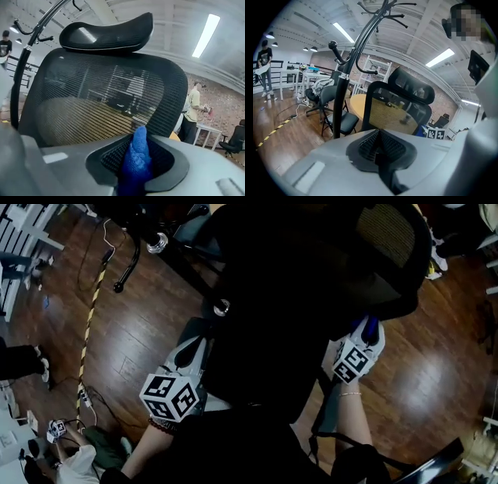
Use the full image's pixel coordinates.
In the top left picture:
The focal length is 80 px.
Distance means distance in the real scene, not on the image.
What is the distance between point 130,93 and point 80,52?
213 millimetres

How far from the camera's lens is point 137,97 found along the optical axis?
0.128 metres

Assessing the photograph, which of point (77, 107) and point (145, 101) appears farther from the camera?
point (77, 107)

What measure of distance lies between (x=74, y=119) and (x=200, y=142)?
10.610ft

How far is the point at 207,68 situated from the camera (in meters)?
1.372

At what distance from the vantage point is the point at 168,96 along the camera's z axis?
0.112 meters

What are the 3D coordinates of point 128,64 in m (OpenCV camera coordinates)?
(0.011, -0.070, 0.150)

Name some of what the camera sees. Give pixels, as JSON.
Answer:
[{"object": "blue cloth", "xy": [137, 158]}]

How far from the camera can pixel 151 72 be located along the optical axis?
13.0 cm

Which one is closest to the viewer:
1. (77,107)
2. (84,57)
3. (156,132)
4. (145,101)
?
(156,132)

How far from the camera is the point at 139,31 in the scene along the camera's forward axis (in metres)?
0.135

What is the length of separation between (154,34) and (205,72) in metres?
2.167

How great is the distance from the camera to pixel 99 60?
0.173 m

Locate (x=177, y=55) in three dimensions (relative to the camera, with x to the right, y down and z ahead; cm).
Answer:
(164.7, -133.5, 176.7)

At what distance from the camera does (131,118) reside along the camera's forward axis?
0.398ft

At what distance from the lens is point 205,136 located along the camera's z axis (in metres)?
1.425

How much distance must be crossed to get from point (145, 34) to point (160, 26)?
238.2cm

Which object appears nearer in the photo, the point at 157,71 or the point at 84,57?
the point at 157,71
